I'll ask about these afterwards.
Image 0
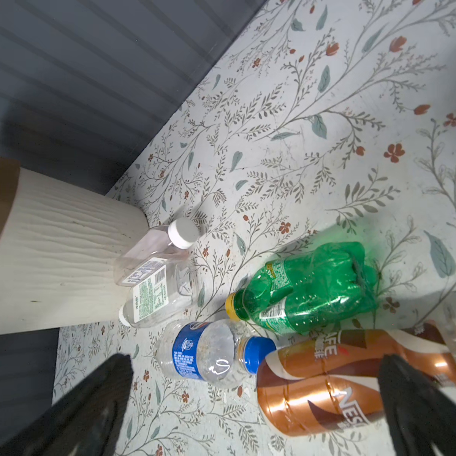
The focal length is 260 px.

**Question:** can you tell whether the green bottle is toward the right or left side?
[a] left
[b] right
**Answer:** [b]

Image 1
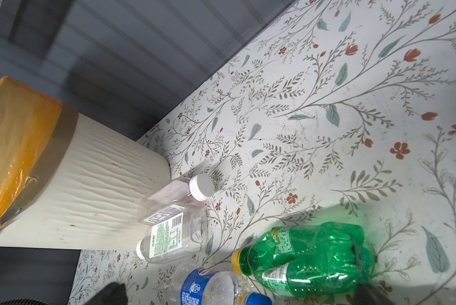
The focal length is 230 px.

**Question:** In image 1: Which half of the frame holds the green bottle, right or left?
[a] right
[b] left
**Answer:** [a]

